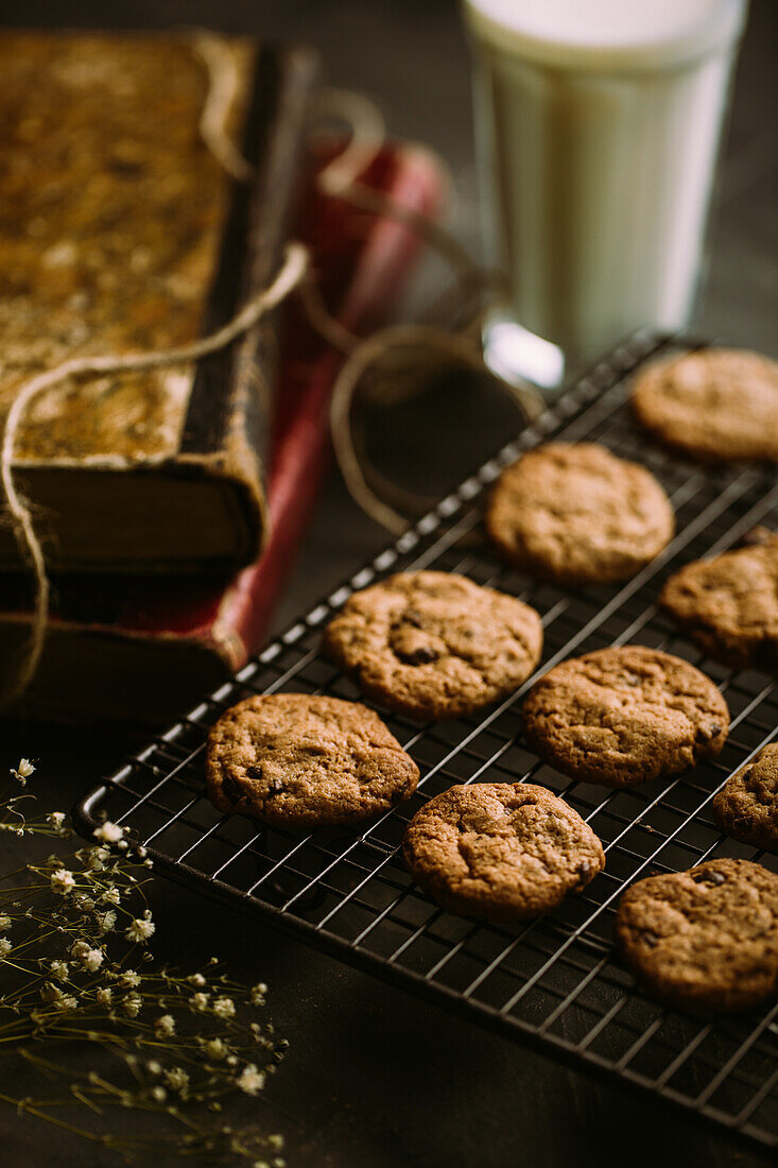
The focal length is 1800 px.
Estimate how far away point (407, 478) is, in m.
0.630
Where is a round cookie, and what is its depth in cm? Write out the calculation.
Position in the image: (436, 642)
Opposite edges: (324, 638), (541, 647)
Apparent size = sqrt((541 - 324)^2 + (647 - 638)^2) = 217 px
Real size: about 6.1 cm
Depth = focal length * real size / apparent size = 1800 * 6.1 / 217 = 50.6 cm
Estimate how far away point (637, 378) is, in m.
0.590
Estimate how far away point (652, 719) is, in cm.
48.2
